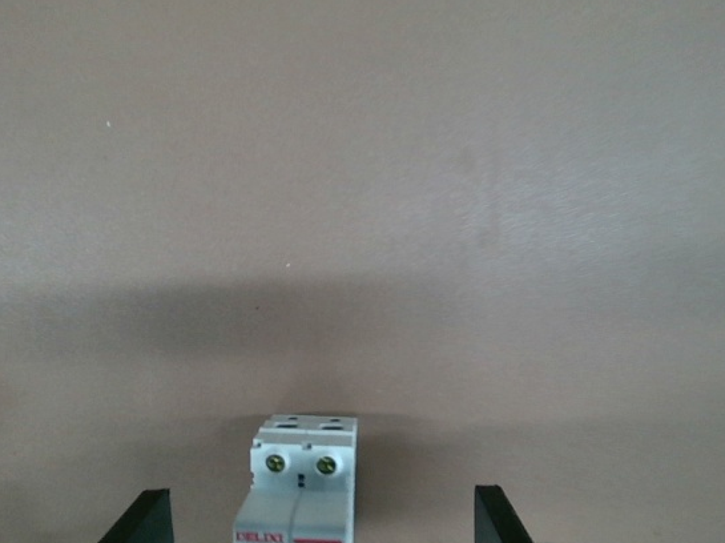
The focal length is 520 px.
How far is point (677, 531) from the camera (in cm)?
21.9
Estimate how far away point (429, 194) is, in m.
0.21
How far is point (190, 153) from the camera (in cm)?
21.2
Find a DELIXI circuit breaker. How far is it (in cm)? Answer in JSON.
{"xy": [293, 533], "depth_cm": 15.8}
